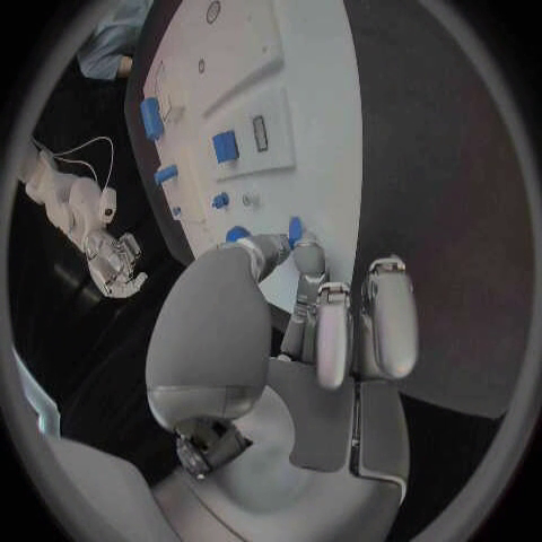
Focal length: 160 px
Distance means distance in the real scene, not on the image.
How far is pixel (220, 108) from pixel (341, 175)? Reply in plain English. My estimate is 13.2 centimeters.
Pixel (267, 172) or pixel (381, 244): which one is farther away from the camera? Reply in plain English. Pixel (267, 172), by depth.
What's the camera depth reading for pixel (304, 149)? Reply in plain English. Roughly 10.2 centimeters from the viewpoint.
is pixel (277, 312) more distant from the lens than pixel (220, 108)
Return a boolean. True
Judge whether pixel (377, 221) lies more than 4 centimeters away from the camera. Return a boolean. True
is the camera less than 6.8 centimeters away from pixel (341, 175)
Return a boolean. False
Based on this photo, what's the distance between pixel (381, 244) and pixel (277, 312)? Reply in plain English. I'd say 19.2 centimeters.
